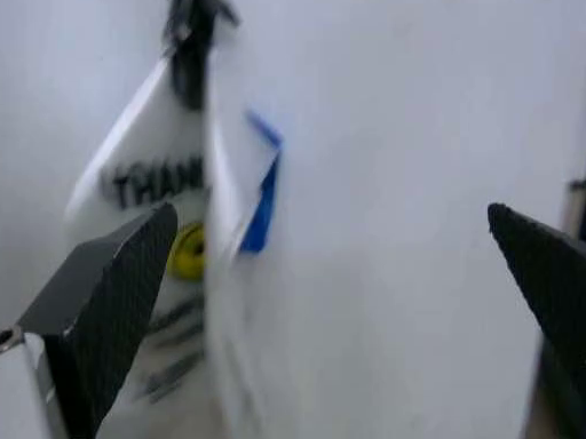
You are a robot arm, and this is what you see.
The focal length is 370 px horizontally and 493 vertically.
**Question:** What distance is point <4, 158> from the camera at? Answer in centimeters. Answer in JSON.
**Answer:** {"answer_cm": 49.5}

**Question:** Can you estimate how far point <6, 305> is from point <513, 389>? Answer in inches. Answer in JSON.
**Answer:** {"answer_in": 28.4}

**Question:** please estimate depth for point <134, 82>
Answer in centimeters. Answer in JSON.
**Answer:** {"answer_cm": 46.6}

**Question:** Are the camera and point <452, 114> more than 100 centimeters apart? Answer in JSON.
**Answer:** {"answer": false}

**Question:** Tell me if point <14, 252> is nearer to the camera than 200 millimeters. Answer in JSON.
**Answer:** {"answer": false}

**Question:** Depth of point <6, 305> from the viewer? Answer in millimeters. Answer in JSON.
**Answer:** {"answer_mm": 534}

